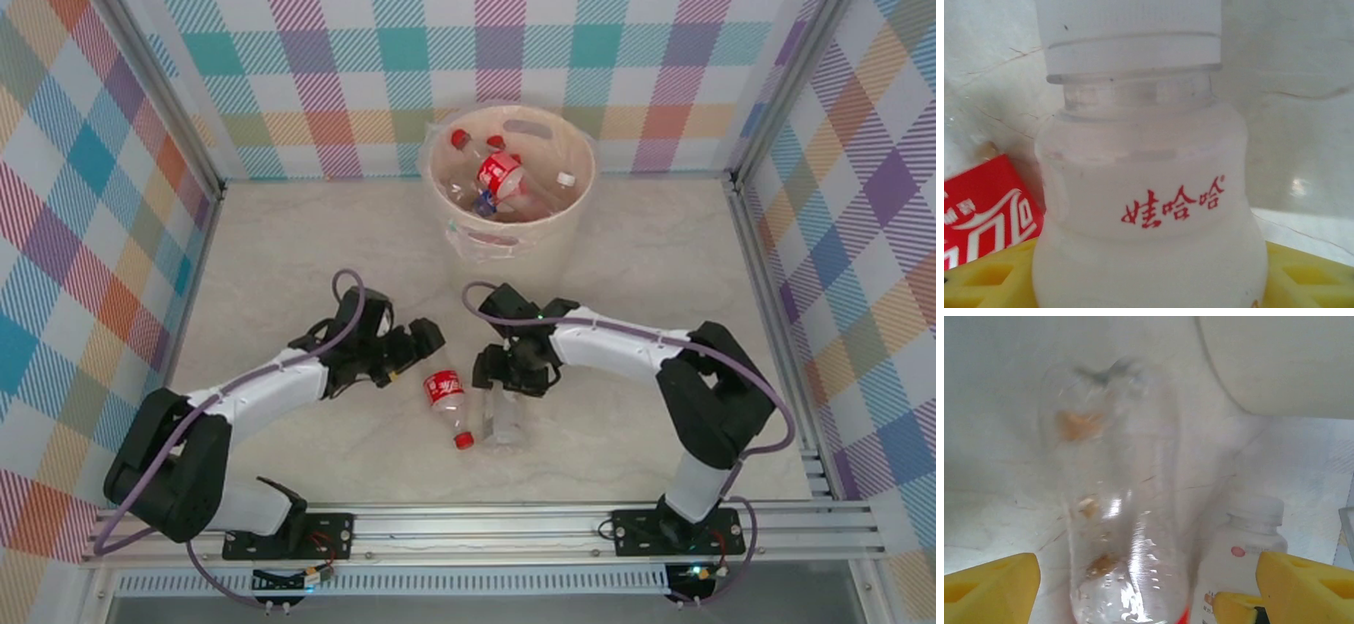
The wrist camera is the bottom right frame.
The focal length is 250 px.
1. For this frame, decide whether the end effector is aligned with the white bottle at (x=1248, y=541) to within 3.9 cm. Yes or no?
no
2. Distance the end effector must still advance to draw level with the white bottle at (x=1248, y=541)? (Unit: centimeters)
About 5.6 cm.
